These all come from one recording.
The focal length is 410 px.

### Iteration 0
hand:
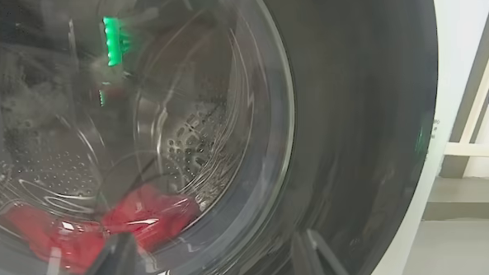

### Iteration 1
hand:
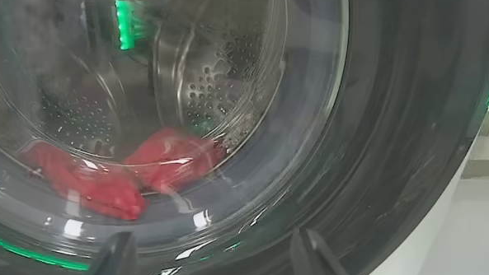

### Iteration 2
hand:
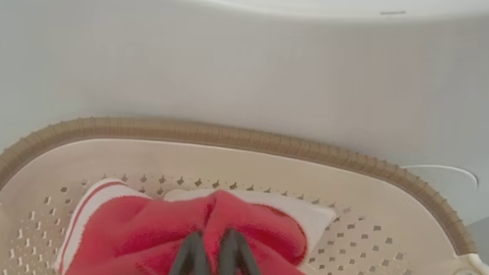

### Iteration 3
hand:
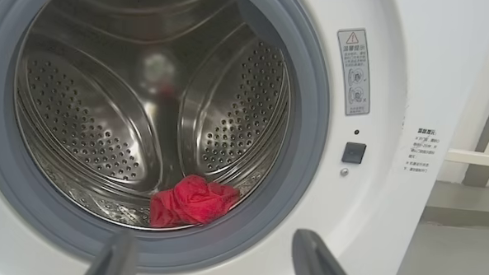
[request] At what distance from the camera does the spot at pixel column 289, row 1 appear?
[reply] 0.349 m
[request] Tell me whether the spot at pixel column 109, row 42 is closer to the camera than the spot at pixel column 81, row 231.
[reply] No
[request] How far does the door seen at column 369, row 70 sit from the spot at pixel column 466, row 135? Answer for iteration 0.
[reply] 1.392 m
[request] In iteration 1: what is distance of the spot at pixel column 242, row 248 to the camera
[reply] 0.314 m
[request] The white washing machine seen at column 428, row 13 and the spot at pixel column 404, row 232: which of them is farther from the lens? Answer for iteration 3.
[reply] The spot at pixel column 404, row 232
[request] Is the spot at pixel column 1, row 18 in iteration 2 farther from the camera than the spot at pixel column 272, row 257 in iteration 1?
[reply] No
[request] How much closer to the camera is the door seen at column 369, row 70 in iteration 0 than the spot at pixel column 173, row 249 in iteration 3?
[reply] 0.152 m
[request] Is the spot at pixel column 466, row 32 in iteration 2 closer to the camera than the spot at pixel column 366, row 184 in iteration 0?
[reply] Yes
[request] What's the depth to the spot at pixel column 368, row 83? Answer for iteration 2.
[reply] 0.211 m
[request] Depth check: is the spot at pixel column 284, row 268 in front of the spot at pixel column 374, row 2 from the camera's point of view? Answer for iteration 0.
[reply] No
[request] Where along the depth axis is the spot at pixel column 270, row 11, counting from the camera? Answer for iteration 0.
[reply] 0.268 m
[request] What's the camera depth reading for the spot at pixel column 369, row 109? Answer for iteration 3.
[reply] 0.402 m
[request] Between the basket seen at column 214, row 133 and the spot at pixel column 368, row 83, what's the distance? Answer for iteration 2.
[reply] 0.087 m
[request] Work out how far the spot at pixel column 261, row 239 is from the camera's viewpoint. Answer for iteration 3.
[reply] 0.434 m
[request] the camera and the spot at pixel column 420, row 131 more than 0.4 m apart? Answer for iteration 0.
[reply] No
